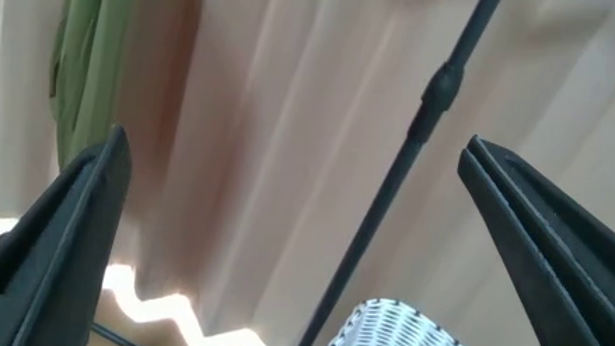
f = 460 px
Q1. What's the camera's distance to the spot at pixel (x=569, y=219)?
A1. Seen from the camera, the spot at pixel (x=569, y=219) lies at a depth of 11.7 cm.

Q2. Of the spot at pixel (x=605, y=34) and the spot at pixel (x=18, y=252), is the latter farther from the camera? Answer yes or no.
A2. No.

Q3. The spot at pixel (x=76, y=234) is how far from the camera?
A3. From where the picture was taken, the spot at pixel (x=76, y=234) is about 10.6 cm away.

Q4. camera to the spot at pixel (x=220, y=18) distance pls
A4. In this image, the depth of the spot at pixel (x=220, y=18) is roughly 67.8 cm.

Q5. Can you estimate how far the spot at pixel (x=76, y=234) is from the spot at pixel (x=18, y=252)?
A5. From the spot at pixel (x=18, y=252) to the spot at pixel (x=76, y=234) it is 1.3 cm.

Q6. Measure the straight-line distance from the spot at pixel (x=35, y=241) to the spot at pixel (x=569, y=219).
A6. The 3D distance between the spot at pixel (x=35, y=241) and the spot at pixel (x=569, y=219) comes to 12.9 cm.

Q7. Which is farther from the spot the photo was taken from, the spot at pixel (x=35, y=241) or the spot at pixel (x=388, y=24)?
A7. Checking the spot at pixel (x=35, y=241) against the spot at pixel (x=388, y=24), the farther from the camera turns out to be the spot at pixel (x=388, y=24).

